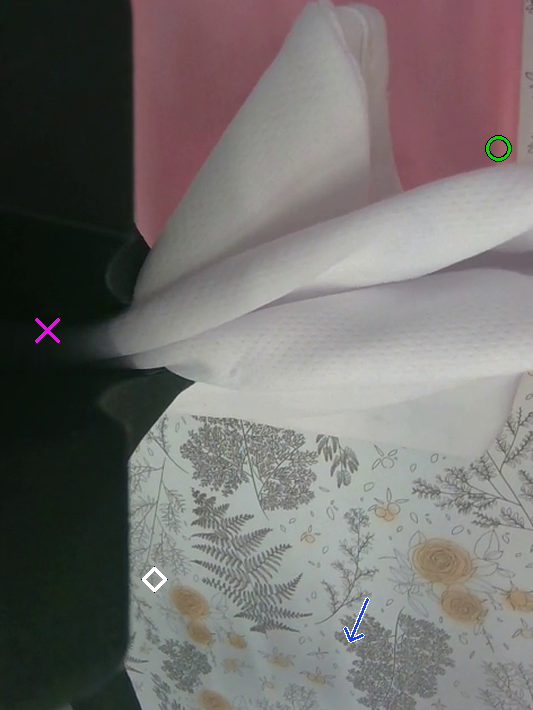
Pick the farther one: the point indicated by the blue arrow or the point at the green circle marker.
The point indicated by the blue arrow
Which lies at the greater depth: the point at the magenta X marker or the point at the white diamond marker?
The point at the white diamond marker
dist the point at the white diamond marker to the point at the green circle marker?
Approximately 43.1 centimetres
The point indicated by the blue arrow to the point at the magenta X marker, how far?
Approximately 37.8 centimetres
